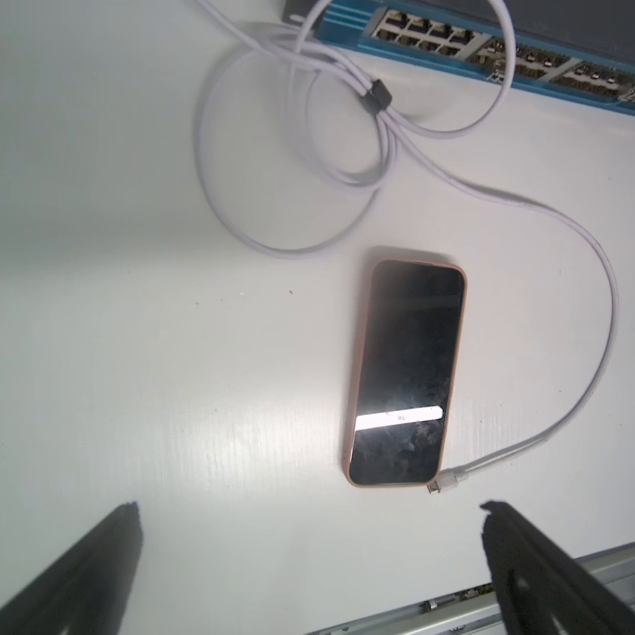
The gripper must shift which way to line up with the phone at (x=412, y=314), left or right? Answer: I'd say right.
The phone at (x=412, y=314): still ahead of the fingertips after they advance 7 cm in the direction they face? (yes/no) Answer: Yes.
